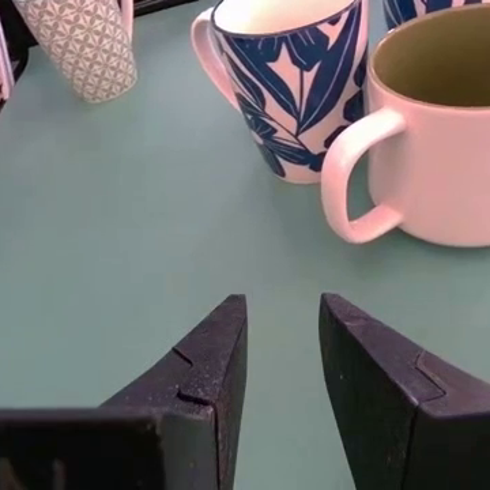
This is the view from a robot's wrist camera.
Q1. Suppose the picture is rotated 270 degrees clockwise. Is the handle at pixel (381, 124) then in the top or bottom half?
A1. Top

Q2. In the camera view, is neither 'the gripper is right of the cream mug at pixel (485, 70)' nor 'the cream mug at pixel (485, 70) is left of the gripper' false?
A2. No

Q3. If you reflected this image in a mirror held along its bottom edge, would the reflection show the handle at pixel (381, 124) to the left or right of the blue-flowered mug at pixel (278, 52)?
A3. Right

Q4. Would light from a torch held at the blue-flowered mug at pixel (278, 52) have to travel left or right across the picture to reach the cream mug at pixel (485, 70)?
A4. Right

